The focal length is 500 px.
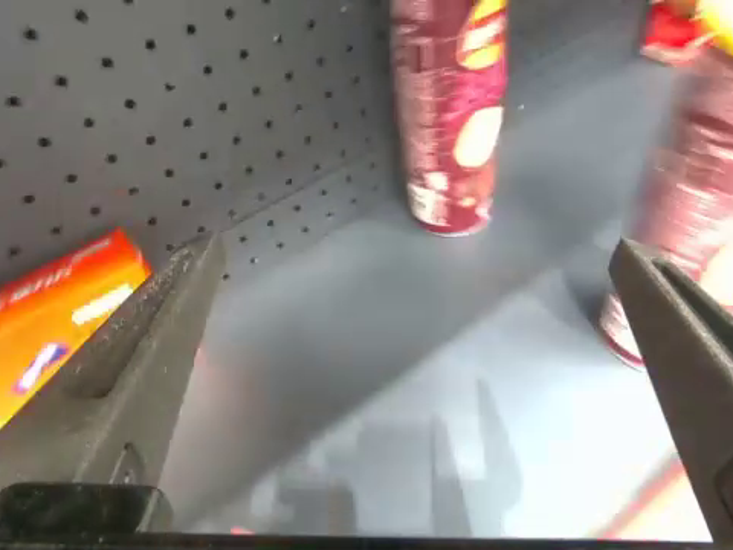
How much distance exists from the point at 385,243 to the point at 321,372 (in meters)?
0.13

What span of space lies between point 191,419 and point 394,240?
0.21 metres

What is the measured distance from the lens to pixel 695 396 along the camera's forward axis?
0.09 meters

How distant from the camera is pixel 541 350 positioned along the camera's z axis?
329 mm

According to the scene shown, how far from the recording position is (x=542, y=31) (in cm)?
46.4

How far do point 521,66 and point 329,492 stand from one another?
0.41 metres

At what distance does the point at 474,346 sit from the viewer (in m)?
0.34

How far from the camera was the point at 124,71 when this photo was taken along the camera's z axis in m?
0.28

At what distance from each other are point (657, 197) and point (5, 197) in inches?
13.31

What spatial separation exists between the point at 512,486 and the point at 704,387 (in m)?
0.21

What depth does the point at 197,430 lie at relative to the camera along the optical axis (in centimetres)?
31.4

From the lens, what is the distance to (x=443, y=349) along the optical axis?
338 millimetres

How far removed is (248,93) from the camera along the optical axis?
33.0 centimetres

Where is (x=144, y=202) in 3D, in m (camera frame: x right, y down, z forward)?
(-0.144, -0.047, 0.327)

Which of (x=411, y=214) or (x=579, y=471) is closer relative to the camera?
(x=579, y=471)

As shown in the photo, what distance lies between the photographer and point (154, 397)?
0.302 ft

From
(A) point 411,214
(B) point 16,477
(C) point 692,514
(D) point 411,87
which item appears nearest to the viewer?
(B) point 16,477

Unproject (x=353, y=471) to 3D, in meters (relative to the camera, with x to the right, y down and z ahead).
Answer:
(-0.007, 0.114, 0.289)

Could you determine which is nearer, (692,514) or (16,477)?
(16,477)

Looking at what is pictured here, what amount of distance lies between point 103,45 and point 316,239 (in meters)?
0.21

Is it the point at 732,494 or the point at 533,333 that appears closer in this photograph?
the point at 732,494

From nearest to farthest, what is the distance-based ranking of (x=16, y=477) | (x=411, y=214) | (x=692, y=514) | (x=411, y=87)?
(x=16, y=477) → (x=692, y=514) → (x=411, y=87) → (x=411, y=214)

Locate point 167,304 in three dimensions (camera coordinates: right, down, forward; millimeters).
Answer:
(-40, 6, 101)
